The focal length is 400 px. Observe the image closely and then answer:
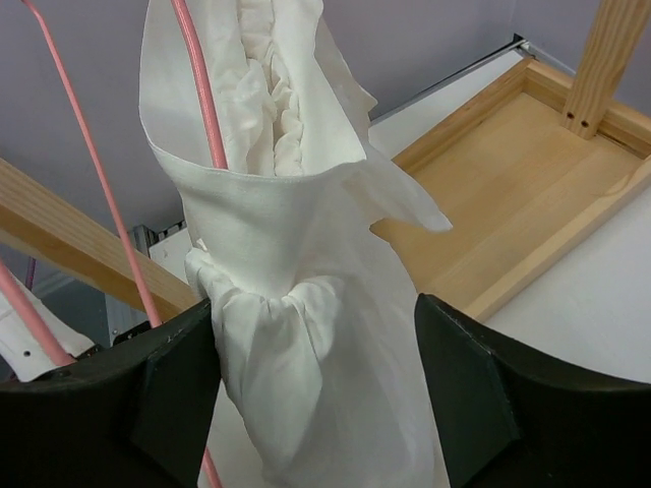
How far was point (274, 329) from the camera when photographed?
120 mm

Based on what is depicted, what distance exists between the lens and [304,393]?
0.12 metres

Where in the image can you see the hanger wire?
(202, 92)

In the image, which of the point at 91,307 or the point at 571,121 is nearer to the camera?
the point at 571,121

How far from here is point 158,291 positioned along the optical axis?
0.906ft

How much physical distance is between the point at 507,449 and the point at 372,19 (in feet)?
2.03

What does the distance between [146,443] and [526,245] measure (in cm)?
52.0

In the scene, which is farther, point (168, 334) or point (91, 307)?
point (91, 307)

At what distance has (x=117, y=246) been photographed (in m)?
0.26

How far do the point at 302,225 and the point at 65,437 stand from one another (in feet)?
0.27

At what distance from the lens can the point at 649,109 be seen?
52.2cm

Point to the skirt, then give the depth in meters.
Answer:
(305,296), 0.128 meters

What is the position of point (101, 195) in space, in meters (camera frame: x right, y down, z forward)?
(-0.350, -0.074, 0.626)

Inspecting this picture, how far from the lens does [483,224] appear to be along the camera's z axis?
53.5 centimetres

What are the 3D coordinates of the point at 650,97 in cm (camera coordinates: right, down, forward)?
(42.6, -19.0, 51.7)

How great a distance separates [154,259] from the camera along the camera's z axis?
672 millimetres

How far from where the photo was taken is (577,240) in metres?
0.47

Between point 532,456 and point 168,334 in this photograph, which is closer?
point 532,456

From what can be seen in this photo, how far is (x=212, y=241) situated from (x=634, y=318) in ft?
1.64
